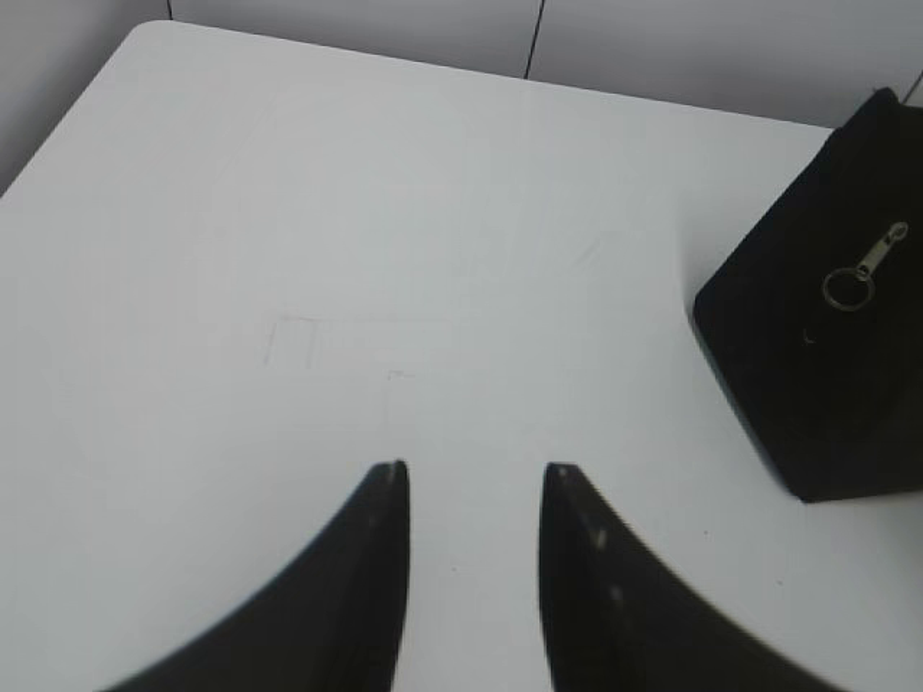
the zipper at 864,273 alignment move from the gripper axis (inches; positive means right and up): 7.7, -1.1
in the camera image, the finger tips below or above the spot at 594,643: above
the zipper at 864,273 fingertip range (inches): 12.3
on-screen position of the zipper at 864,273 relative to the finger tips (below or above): above
